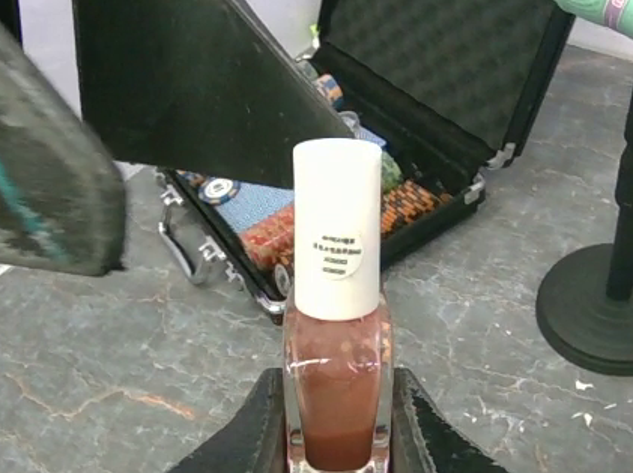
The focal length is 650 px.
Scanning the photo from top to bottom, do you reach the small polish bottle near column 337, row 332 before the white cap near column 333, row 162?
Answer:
no
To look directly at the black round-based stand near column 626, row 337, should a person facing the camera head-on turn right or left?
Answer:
left
